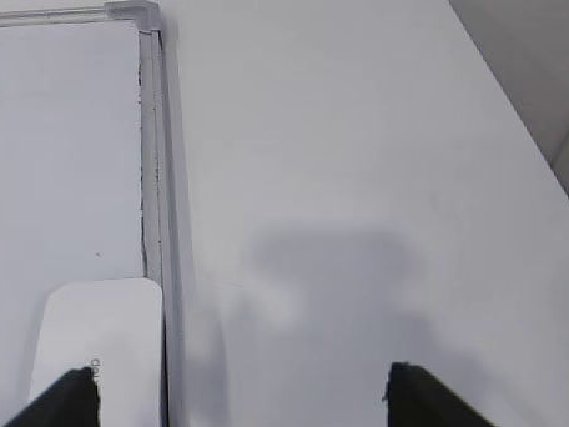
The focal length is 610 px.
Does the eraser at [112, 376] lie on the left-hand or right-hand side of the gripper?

left

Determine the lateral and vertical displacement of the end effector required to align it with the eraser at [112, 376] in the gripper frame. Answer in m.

0.058 left; 0.090 down

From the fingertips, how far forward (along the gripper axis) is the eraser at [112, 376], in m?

0.148

